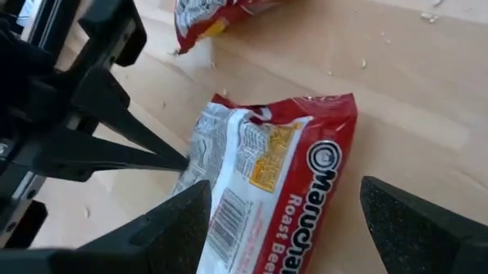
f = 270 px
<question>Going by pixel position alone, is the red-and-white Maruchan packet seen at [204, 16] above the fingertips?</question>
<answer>Yes.</answer>
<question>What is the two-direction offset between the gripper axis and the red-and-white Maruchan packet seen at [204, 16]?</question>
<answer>The in-plane displacement from the gripper axis to the red-and-white Maruchan packet seen at [204, 16] amounts to 52 mm to the left and 77 mm up.</answer>
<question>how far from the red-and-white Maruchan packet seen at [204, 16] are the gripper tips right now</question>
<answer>The fingertips are 147 mm from the red-and-white Maruchan packet seen at [204, 16].</answer>
